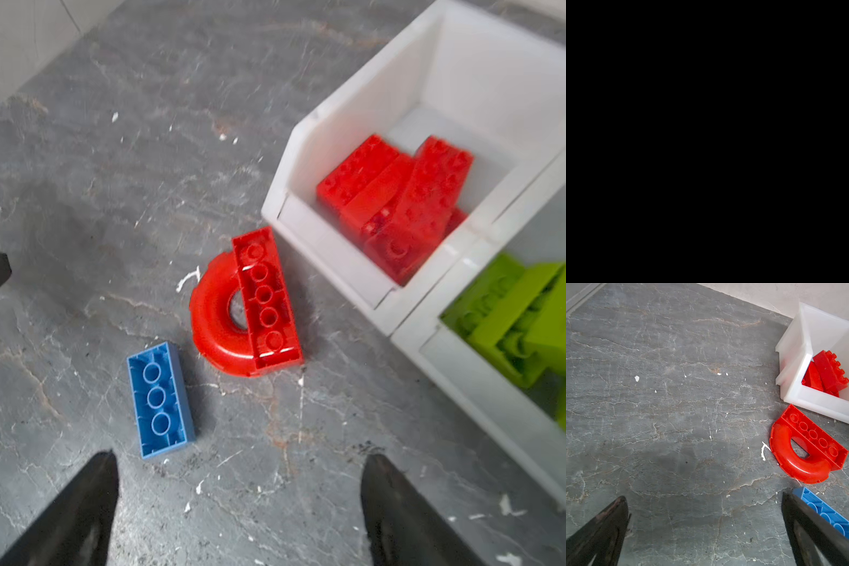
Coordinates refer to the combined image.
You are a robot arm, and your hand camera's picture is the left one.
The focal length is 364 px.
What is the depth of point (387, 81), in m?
0.252
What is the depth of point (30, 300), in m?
0.324
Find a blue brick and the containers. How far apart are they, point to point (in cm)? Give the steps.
Blue brick: at (160, 400), depth ≈ 25.2 cm
Containers: at (334, 268), depth ≈ 23.8 cm
Gap across the image ≈ 14.6 cm
Depth gap = 25.2 − 23.8 = 1.4 cm
Distance = √(gap across the image² + depth gap²) = √(14.6² + 1.4²) = 14.7 cm
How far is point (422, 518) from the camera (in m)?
0.070
